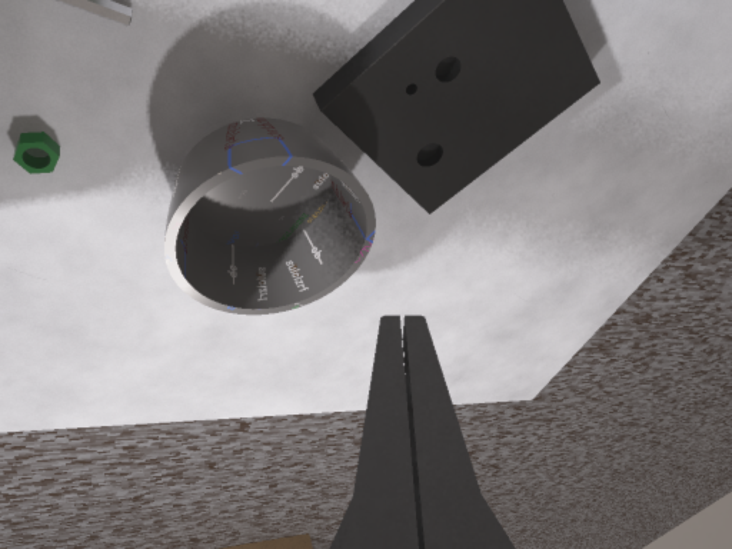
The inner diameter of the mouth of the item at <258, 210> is 94 mm.
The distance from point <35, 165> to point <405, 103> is 173 mm.
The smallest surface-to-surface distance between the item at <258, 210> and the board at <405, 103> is 10 mm.
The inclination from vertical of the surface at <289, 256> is 12°.
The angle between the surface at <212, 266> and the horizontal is 79°.
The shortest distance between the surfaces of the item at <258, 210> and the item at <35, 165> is 50 mm.
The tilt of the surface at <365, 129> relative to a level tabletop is 0°.
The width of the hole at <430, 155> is 15 mm.
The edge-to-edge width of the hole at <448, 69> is 13 mm.
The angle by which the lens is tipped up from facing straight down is 50°.
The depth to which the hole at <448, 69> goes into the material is 7 mm.
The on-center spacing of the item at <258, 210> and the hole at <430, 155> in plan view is 93 mm.
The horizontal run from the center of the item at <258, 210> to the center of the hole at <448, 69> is 115 mm.
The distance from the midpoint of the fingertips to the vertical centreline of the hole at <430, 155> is 110 mm.
